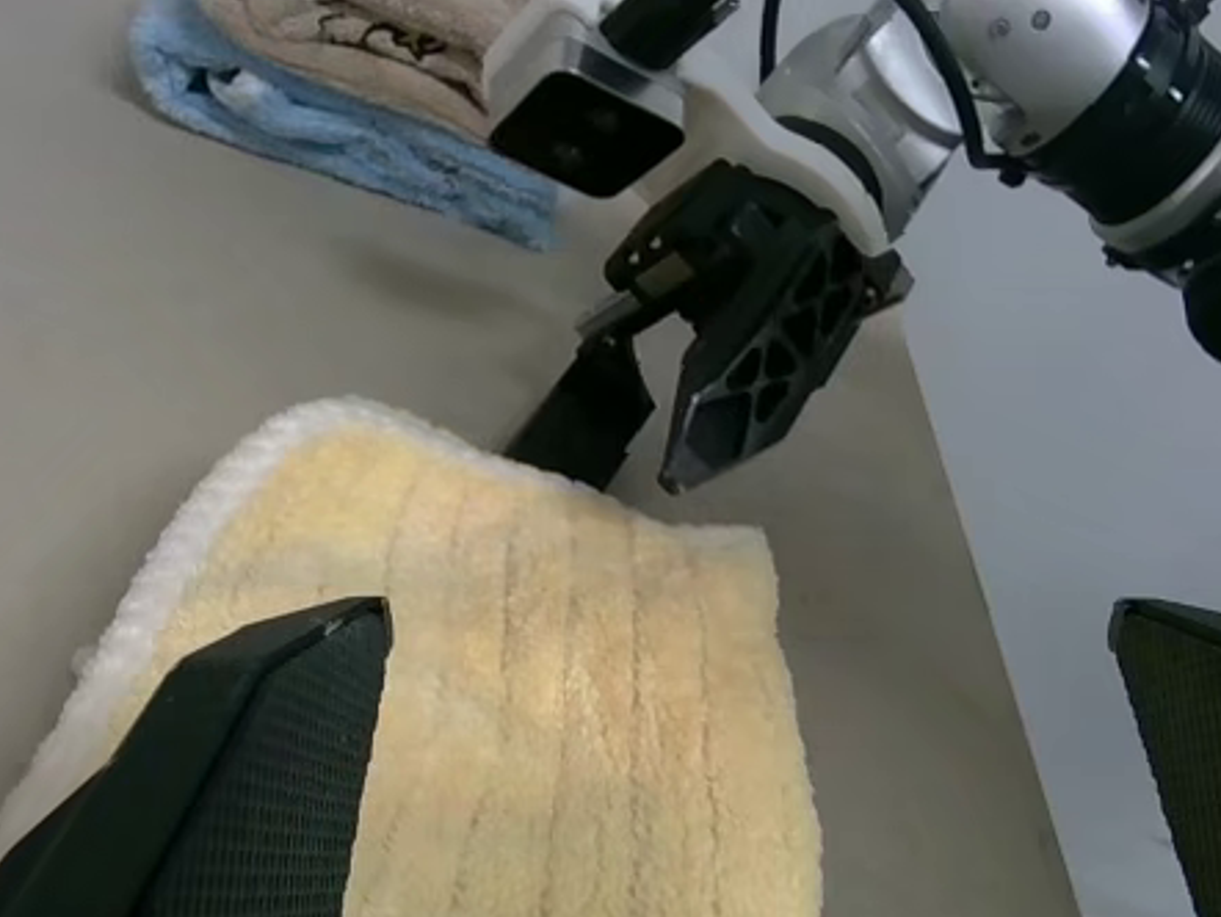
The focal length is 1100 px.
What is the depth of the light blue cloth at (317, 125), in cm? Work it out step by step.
Physical size ≈ 15.7 cm
Edges: (133, 20), (529, 247)
Apparent size = sqrt((529 - 133)^2 + (247 - 20)^2) = 456 px
Depth = focal length * physical size / apparent size = 1100 * 15.7 / 456 = 37.9 cm
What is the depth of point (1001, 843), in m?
0.299
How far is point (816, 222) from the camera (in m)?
0.274
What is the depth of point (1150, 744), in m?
0.098
